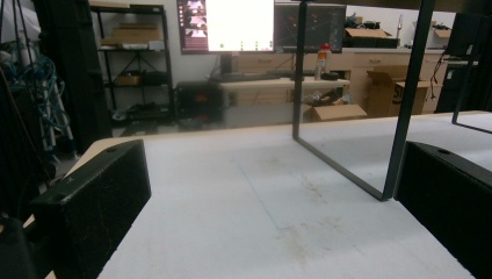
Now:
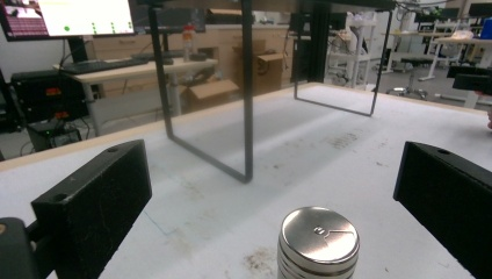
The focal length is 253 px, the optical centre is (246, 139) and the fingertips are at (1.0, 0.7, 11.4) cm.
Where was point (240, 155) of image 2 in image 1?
[378, 169]
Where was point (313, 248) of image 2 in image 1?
out of view
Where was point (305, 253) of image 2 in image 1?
out of view
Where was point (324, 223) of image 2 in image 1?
out of view
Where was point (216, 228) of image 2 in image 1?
[339, 240]
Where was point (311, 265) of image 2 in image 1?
out of view
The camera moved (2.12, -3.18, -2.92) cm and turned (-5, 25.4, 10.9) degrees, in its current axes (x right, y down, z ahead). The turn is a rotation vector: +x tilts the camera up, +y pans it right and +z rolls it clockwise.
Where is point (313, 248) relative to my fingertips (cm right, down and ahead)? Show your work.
In image 1: out of view, so can't triangulate
Depth: about 12.4 cm
Right of the camera = (x - centre x) * depth / focal length = (313 - 246) * 12.4 / 253 = 3.3 cm
Down from the camera = (y - centre y) * depth / focal length = (248 - 139) * 12.4 / 253 = 5.3 cm
From the fingertips = (right, down, depth) - fingertips = (3.3, 5.3, 12.4) - (1.0, 0.7, 11.4) = (2.3, 4.6, 1.0) cm
Between the fingers? no
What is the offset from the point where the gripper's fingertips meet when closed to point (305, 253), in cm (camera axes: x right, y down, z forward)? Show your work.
In image 1: out of view, so can't triangulate
Depth: about 12.1 cm
Right of the camera = (x - centre x) * depth / focal length = (305 - 246) * 12.1 / 253 = 2.8 cm
Down from the camera = (y - centre y) * depth / focal length = (253 - 139) * 12.1 / 253 = 5.5 cm
From the fingertips = (right, down, depth) - fingertips = (2.8, 5.5, 12.1) - (1.0, 0.7, 11.4) = (1.8, 4.8, 0.7) cm
Between the fingers? no
